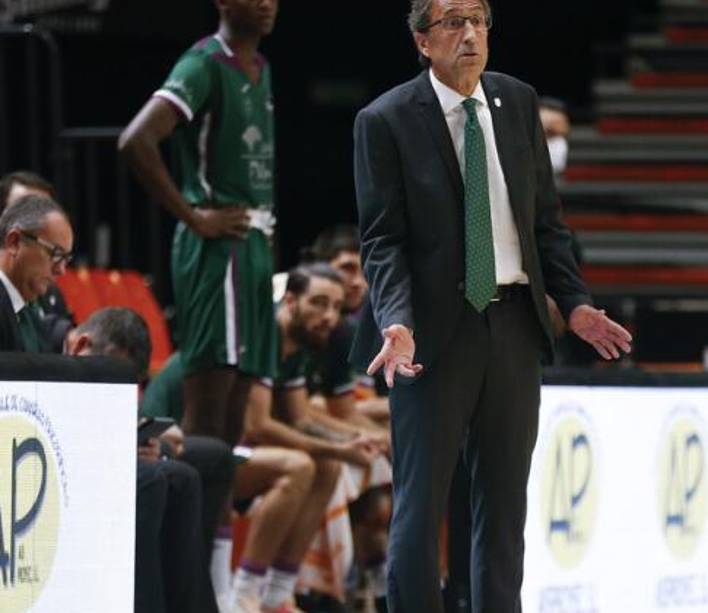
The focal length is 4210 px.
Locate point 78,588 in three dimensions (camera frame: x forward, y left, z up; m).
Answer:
(10.82, 0.71, -0.73)

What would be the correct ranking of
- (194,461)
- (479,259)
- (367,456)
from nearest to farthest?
(479,259) → (194,461) → (367,456)

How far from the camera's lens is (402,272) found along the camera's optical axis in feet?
32.8

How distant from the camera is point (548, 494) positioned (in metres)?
14.2

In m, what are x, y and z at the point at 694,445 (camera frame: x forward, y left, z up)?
(15.82, -1.28, -0.52)

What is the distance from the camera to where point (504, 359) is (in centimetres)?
1015

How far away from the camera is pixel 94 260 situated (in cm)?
2672

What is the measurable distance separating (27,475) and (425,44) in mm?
1451

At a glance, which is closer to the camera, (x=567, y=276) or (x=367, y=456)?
(x=567, y=276)

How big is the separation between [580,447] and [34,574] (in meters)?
4.38

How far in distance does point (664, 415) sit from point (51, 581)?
518 cm

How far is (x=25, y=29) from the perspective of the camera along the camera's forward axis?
793 inches

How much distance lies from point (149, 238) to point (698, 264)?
4396 millimetres

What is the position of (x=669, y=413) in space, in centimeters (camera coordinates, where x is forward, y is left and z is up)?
(1550, -116, -39)

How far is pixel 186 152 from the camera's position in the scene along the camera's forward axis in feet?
43.4

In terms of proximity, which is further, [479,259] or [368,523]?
[368,523]

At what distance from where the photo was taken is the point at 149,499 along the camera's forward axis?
1152cm

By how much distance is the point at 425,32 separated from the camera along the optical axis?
1028cm

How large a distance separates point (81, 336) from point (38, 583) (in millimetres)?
1522

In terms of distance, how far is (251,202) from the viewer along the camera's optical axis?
1306 cm

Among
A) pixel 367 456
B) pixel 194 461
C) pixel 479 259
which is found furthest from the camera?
pixel 367 456

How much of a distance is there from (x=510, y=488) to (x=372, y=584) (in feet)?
18.6
